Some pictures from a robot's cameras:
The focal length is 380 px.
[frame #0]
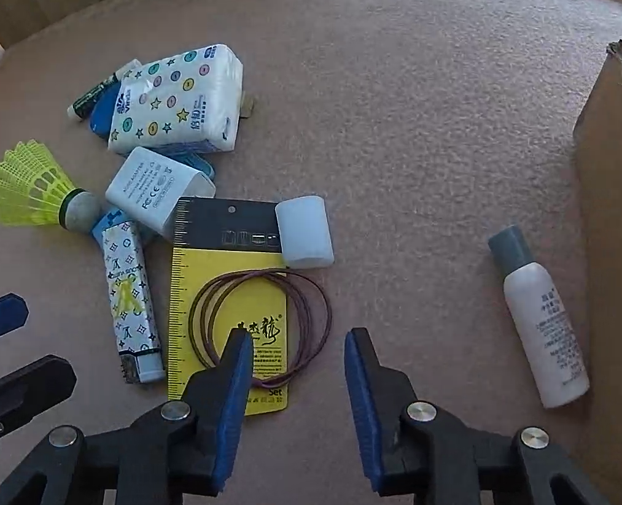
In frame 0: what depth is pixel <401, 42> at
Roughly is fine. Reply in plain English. That's 19 centimeters.
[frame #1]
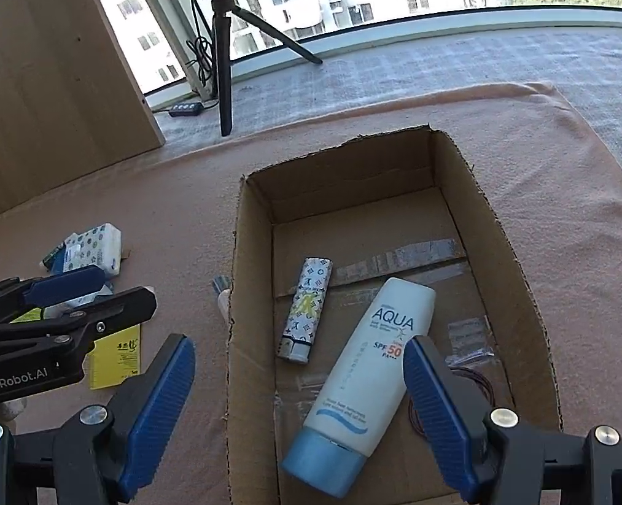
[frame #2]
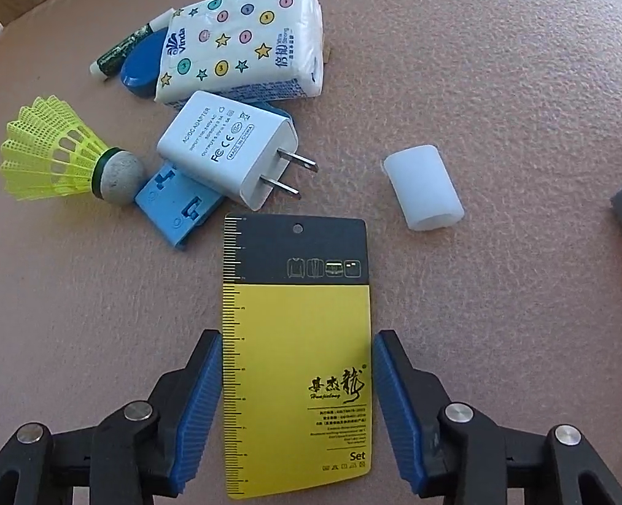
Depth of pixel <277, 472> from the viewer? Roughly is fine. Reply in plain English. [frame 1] Roughly 22 centimeters from the viewpoint.
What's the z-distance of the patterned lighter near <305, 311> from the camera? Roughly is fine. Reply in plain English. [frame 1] Roughly 27 centimeters.
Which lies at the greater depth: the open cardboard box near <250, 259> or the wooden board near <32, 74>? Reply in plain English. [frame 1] The wooden board lies farther out.
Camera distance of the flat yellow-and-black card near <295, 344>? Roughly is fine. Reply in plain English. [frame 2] Approximately 12 centimeters.
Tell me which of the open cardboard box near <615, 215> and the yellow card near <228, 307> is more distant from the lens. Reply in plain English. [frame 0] My answer is the yellow card.
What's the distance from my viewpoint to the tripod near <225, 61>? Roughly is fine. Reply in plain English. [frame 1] Roughly 44 centimeters.
